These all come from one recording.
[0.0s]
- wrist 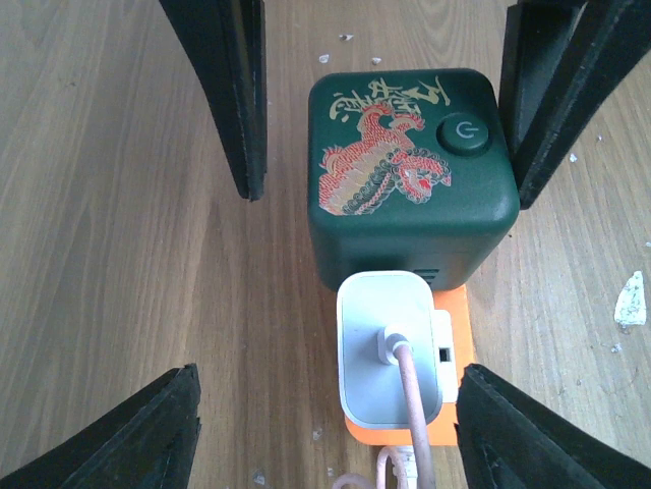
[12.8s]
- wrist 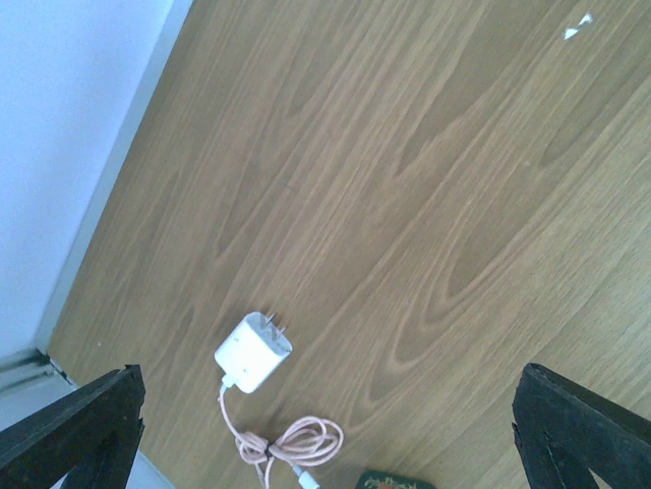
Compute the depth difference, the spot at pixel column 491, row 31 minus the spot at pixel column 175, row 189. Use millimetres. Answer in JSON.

{"result_mm": -95}

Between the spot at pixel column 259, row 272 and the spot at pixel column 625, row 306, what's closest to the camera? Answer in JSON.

{"result": "spot at pixel column 625, row 306"}

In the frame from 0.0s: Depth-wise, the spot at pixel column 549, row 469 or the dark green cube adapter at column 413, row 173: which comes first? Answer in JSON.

{"result": "spot at pixel column 549, row 469"}

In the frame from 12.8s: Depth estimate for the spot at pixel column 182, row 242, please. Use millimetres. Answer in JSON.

{"result_mm": 339}

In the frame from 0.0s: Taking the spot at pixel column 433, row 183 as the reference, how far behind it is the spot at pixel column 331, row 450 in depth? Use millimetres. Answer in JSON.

{"result_mm": 62}

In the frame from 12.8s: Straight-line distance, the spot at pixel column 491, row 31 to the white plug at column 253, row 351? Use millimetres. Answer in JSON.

{"result_mm": 263}

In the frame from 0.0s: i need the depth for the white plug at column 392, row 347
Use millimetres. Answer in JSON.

{"result_mm": 95}

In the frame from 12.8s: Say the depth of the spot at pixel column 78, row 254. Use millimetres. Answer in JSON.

{"result_mm": 395}

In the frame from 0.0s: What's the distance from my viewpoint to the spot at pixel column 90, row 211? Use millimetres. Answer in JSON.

{"result_mm": 214}

